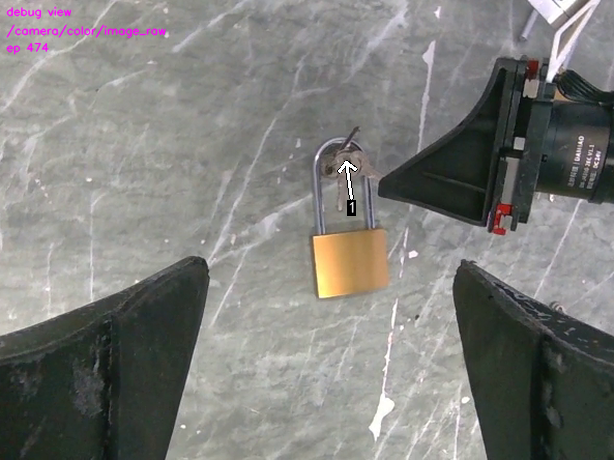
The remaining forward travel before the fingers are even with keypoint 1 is 6 inches.
